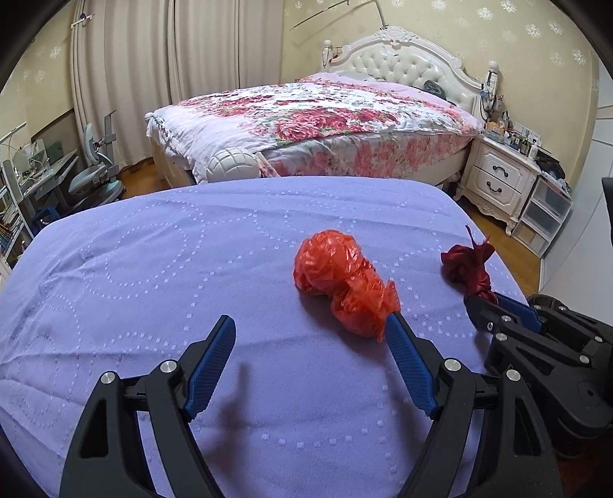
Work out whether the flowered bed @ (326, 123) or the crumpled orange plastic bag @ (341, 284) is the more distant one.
The flowered bed.
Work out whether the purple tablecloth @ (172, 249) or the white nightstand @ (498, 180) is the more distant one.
The white nightstand.
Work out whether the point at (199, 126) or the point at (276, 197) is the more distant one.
The point at (199, 126).
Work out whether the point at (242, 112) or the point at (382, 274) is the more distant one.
The point at (242, 112).
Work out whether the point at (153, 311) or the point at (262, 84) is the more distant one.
The point at (262, 84).
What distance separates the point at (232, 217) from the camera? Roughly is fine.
22 cm.
